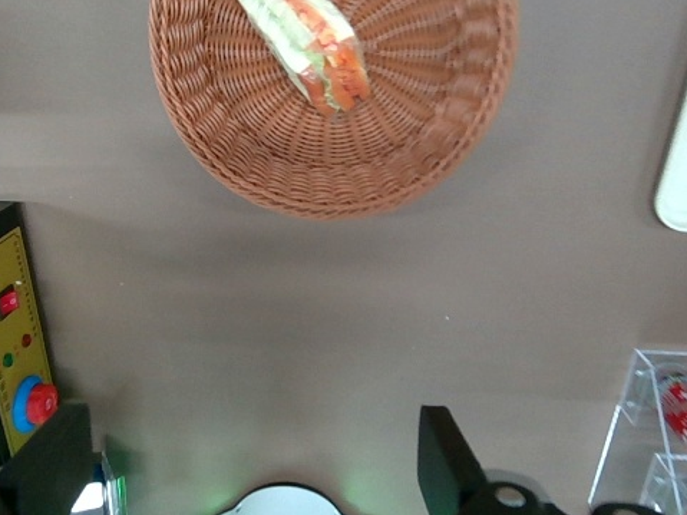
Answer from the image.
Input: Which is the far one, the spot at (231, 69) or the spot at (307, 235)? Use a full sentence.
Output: Looking at the spot at (231, 69) and the spot at (307, 235), the one further back is the spot at (307, 235).
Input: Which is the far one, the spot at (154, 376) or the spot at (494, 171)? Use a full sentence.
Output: Looking at the spot at (154, 376) and the spot at (494, 171), the one further back is the spot at (154, 376).
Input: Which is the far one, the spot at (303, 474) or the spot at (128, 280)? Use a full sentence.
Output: Looking at the spot at (303, 474) and the spot at (128, 280), the one further back is the spot at (303, 474).
